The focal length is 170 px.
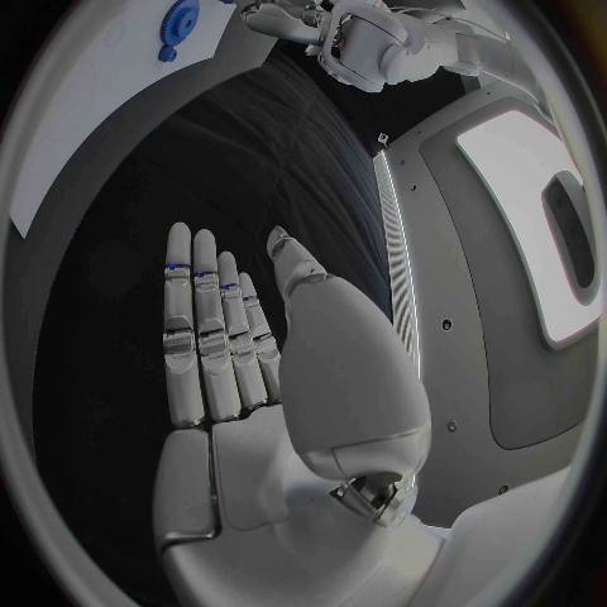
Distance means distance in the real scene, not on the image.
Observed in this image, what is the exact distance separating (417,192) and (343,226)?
1.374 m

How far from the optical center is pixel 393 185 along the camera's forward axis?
6.547ft

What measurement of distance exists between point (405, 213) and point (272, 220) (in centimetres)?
186.5

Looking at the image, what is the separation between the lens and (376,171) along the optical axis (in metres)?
2.379

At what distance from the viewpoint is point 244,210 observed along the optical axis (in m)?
0.629

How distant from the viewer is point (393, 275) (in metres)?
1.737

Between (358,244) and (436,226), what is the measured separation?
3.209 feet

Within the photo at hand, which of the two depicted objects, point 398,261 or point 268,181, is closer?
point 268,181

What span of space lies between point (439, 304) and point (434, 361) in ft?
1.348

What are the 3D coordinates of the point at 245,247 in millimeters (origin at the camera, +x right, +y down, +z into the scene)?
(-202, -170, 617)

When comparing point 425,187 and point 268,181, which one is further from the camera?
point 425,187

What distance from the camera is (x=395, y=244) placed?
1.811 metres

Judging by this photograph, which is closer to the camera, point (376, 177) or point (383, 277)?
point (383, 277)

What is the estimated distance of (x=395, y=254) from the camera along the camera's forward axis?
1.779m

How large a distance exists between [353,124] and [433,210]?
1.695 meters

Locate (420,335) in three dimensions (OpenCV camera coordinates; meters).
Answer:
(1.130, 0.247, 1.322)

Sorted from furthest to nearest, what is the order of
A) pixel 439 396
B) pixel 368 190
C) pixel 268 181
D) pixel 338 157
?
pixel 368 190, pixel 338 157, pixel 439 396, pixel 268 181

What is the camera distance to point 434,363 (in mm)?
1141

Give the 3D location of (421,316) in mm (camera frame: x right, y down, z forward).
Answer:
(1162, 108, 1350)

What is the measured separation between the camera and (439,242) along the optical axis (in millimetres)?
1304

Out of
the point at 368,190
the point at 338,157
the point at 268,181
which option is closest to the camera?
the point at 268,181

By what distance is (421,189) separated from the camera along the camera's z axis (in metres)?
1.565

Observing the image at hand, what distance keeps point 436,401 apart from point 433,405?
1.63 inches
